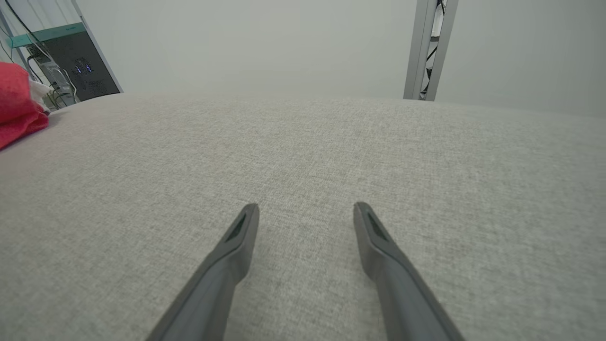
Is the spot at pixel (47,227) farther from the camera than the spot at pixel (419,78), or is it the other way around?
the spot at pixel (419,78)
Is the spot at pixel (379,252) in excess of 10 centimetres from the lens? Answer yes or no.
no
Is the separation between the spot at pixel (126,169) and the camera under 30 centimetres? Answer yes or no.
yes
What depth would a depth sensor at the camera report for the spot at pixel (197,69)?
65.3 centimetres
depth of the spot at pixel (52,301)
9.6 centimetres
